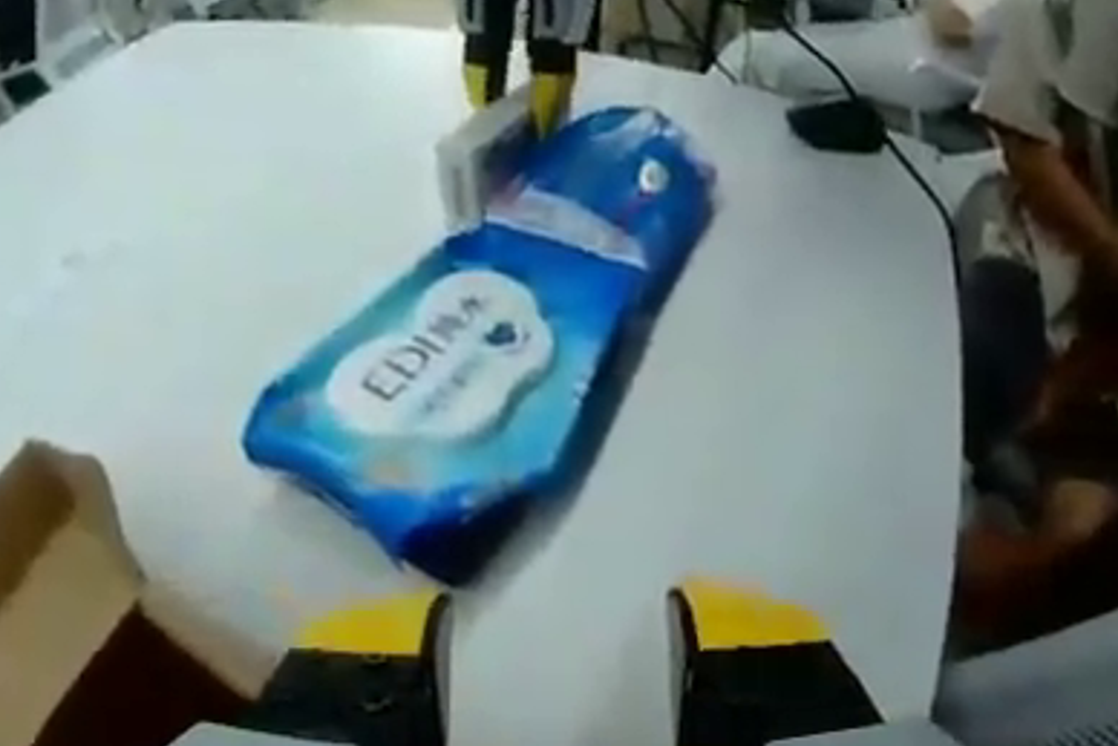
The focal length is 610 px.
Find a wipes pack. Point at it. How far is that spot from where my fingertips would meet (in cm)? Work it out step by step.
Where the fingertips would meet: pixel (552, 557), depth ~ 12.4 cm
Wipes pack: pixel (462, 398), depth ~ 24.2 cm
Forward = object depth - fingertip depth = 24.2 - 12.4 = 11.8 cm
Right of the fingertips ~ -3.9 cm
Down from the fingertips ~ -2.0 cm
Distance = sqrt(forward**2 + right**2 + down**2) = sqrt(11.8**2 + (-3.9)**2 + (-2.0)**2) = 12.6 cm
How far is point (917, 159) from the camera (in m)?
0.473
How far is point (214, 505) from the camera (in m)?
0.238
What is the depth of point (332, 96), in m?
0.531
